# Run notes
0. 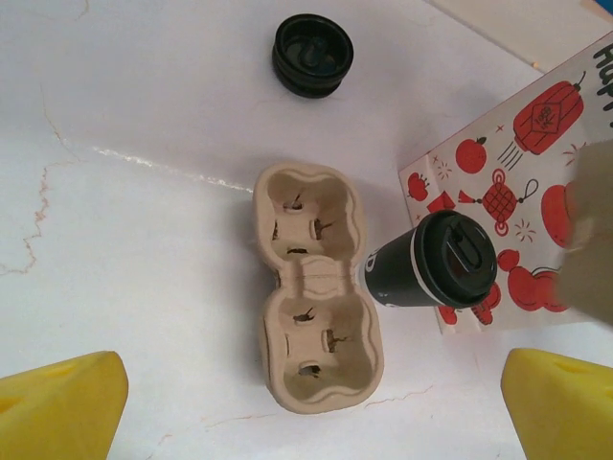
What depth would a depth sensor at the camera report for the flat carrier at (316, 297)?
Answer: approx. 31.7 centimeters
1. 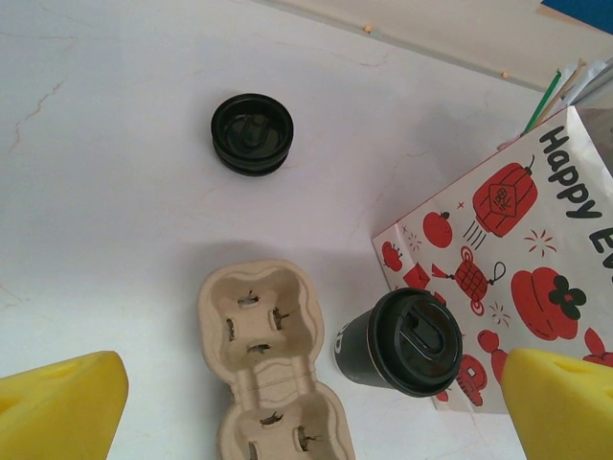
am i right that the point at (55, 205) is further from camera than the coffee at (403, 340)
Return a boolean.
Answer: true
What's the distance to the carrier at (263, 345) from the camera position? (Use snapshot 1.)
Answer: approx. 35.9 centimeters
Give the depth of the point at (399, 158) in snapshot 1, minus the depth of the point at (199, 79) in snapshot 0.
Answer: 15.8 centimeters
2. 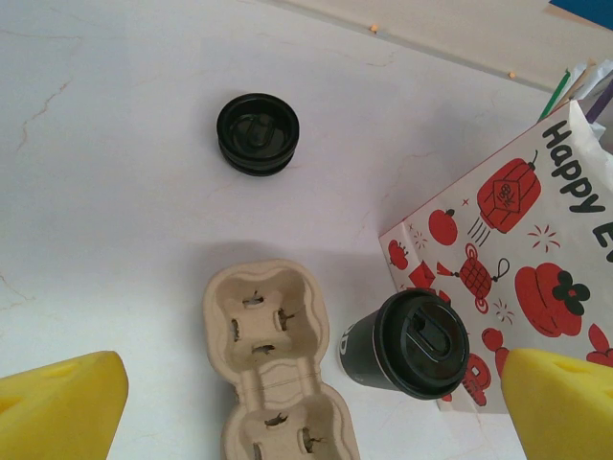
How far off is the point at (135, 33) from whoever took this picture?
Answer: approx. 45.6 centimeters
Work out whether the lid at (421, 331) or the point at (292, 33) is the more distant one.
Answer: the point at (292, 33)
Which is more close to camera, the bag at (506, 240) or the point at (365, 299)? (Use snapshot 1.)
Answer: the bag at (506, 240)
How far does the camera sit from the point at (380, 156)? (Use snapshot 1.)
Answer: approx. 53.4 centimeters
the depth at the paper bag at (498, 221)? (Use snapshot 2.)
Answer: approx. 30.3 centimeters
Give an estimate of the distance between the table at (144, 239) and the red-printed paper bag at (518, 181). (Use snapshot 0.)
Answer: approx. 33.8 centimeters
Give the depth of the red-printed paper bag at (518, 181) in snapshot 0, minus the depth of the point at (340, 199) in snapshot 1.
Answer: -13.3 centimeters
